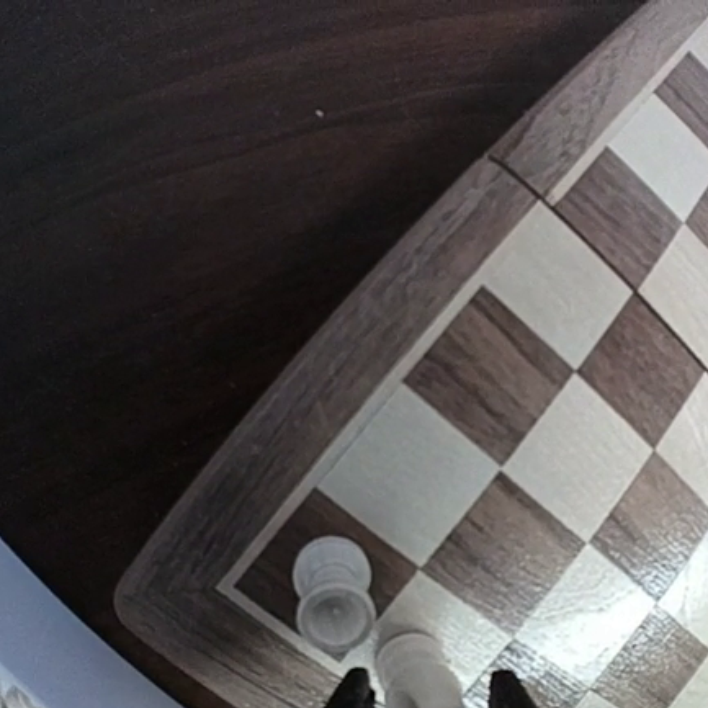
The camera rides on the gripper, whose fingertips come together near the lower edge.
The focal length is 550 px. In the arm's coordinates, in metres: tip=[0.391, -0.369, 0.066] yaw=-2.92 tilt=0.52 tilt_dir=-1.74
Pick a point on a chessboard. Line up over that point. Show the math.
Chessboard: pixel (574, 442)
Where the gripper would land: (432, 693)
Offset right in the image: about 0.041 m
Offset up in the image: about 0.046 m
Image right, in the arm's axes = (cos(yaw), sin(yaw)) = (cos(-2.92), sin(-2.92)) = (-0.976, -0.220)
Image up, in the arm's axes = (-sin(yaw), cos(yaw)) = (0.220, -0.976)
Move = offset right * image right + offset up * image up = 0.041 * (-0.976, -0.220) + 0.046 * (0.220, -0.976) = (-0.030, -0.054) m
New position = tip + move = (0.391, -0.369) + (-0.030, -0.054) = (0.361, -0.423) m
Length of the move = sqrt((-0.030)^2 + (-0.054)^2) = 0.062 m
Lined up to begin with (within 0.02 m)? 0.062 >= 0.02, so no
